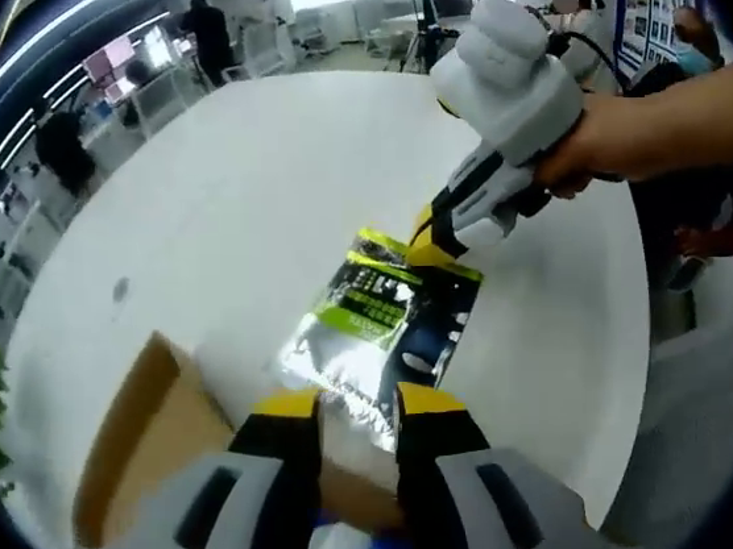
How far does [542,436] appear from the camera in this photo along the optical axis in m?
0.15

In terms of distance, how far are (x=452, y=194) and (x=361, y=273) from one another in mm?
103

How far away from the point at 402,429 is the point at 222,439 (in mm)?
164

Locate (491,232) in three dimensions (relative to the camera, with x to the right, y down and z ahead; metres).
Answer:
(0.077, -0.025, 0.159)

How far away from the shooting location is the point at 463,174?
195mm

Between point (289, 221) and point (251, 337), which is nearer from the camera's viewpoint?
point (251, 337)

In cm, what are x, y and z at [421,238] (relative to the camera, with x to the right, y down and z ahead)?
(4.2, -2.7, 21.1)

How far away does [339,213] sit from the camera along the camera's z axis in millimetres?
289

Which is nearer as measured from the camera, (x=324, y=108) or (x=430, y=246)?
(x=430, y=246)

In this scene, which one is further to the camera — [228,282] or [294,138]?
[294,138]

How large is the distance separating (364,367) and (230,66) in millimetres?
2935

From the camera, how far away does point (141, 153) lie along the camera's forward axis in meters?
0.56

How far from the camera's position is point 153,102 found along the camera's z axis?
1.41 meters

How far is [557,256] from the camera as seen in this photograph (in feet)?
0.74

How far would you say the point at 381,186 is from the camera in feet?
1.00

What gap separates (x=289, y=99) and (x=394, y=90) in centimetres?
23.4

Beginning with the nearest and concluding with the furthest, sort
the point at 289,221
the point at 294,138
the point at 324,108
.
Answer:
the point at 289,221 < the point at 294,138 < the point at 324,108

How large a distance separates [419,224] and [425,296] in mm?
60

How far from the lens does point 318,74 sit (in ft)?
1.96

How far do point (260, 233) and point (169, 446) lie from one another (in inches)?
9.45

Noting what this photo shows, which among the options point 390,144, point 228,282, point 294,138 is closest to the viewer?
point 228,282

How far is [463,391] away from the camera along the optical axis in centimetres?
18.1

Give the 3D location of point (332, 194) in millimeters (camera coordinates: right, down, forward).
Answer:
(-38, -92, 308)
